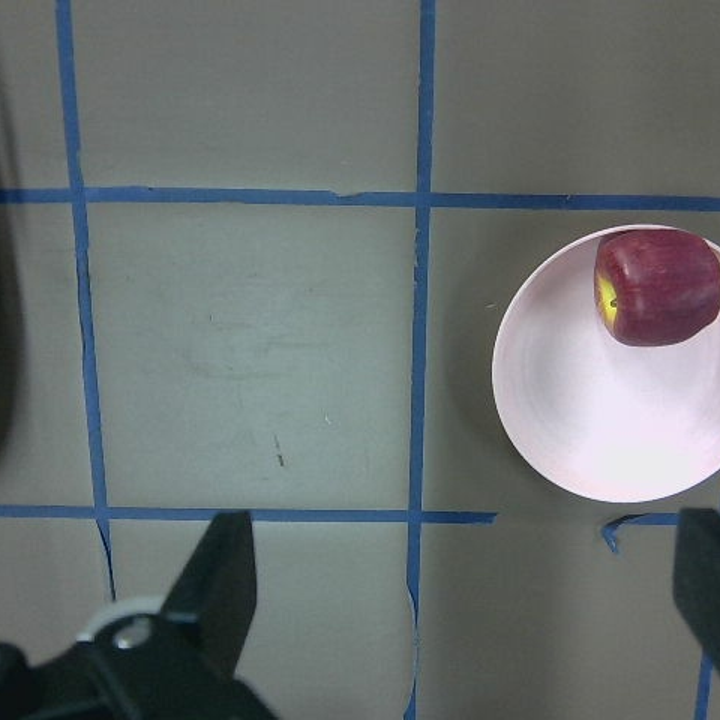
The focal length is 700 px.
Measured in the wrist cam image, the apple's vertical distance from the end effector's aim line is 27 millimeters up.
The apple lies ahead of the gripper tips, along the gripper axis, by 275 millimeters.
